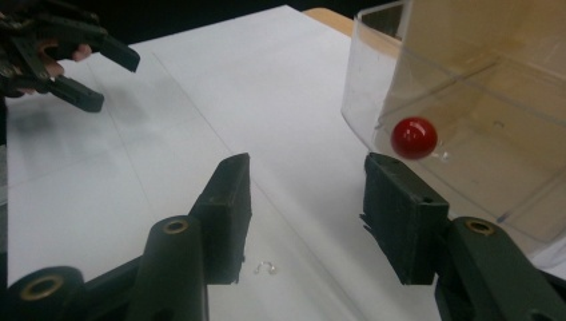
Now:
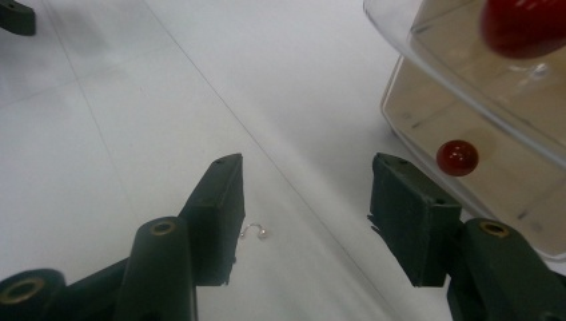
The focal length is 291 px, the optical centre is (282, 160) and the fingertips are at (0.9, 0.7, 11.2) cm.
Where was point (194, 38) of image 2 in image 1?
[216, 111]
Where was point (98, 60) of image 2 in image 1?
[140, 129]
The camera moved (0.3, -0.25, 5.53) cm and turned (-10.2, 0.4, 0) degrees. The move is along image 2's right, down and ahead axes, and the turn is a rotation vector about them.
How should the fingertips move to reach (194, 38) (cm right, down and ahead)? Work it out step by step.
In image 1: (216, 111)
Lens distortion: small
Without the rotation = (216, 111) rotated by (10.2, -0.4, 0) degrees = (211, 55)
Parallax in x = 211 − 194 = 17 px
Pixels from centre = 211 − 282 = -71 px
Depth = (focal length × move right − pixels from centre × move ahead) ÷ parallax = (291 × 0.3 − (-71) × 5.53) ÷ 17 = (87.3 − (-392.63)) ÷ 17 = 479.93 ÷ 17 = 28.2 cm
Right of the camera = (x − centre x) × depth ÷ focal length = (194 − 282) × 28.2 ÷ 291 = -8.5 cm
Down from the camera = (y − centre y) × depth ÷ focal length = (38 − 160) × 28.2 ÷ 291 = -11.8 cm
Offset = (right, down, depth) − fingertips = (-8.5, -11.8, 28.2) − (0.9, 0.7, 11.2) = (-9.4, -12.5, 17.0) cm
Is that point where the fingertips would close? no
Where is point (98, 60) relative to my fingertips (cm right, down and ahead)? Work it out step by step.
In image 1: (140, 129)
Lens distortion: small
Without the rotation = (140, 129) rotated by (10.2, -0.4, 0) degrees = (132, 75)
Parallax in x = 132 − 98 = 34 px
Pixels from centre = 132 − 282 = -150 px
Depth = (focal length × move right − pixels from centre × move ahead) ÷ parallax = (291 × 0.3 − (-150) × 5.53) ÷ 34 = (87.3 − (-829.5)) ÷ 34 = 916.8 ÷ 34 = 27.0 cm
Right of the camera ≈ -17.3 cm
Down from the camera ≈ -9.3 cm
Offset = (right, down, depth) − fingertips = (-17.3, -9.3, 27.0) − (0.9, 0.7, 11.2) = (-18.2, -10.0, 15.8) cm
Is that point where the fingertips would close? no
